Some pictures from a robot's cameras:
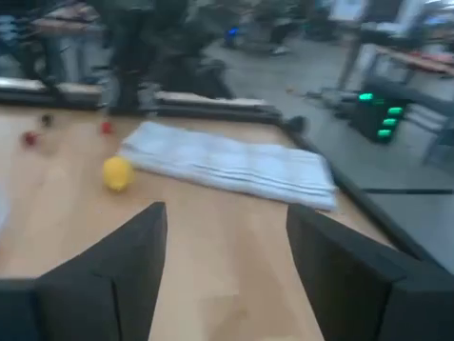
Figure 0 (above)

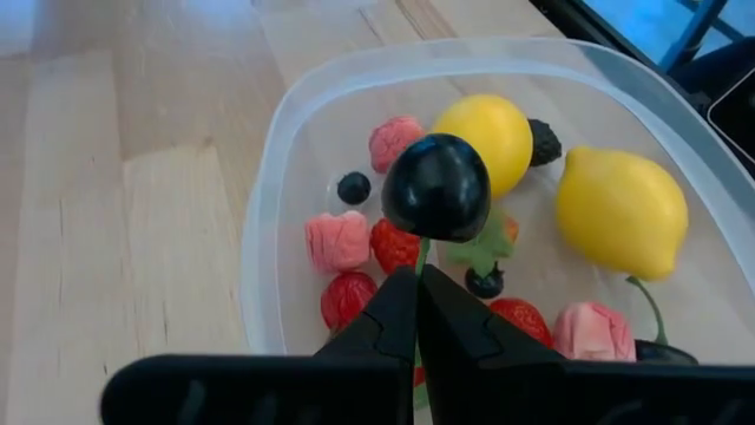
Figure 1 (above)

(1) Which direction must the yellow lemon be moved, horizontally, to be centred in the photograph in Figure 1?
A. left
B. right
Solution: A
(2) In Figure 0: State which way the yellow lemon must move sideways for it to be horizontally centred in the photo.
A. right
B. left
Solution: A
